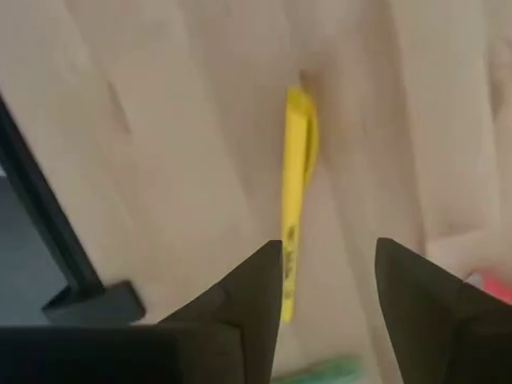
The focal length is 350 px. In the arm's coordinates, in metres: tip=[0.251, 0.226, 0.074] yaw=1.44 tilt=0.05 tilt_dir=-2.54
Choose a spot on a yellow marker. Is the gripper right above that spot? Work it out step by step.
Yellow marker: pixel (297, 182)
Where the gripper would land: (323, 178)
Offset right in the image ≈ -0.014 m
Offset up in the image ≈ 0.000 m
Image right, in the arm's axes = (cos(yaw), sin(yaw)) = (cos(1.44), sin(1.44)) = (0.130, 0.991)
Image up, in the arm's axes = (-sin(yaw), cos(yaw)) = (-0.991, 0.130)
Move = offset right × image right + offset up × image up = -0.014 × (0.130, 0.991) + 0.000 × (-0.991, 0.130) = (-0.002, -0.014) m
Goal = tip + move = (0.251, 0.226) + (-0.002, -0.014) = (0.249, 0.212) m
Distance to move = √((-0.002)² + (-0.014)²) = 0.014 m
Lined up (within 0.02 m)? 0.014 < 0.02, so yes
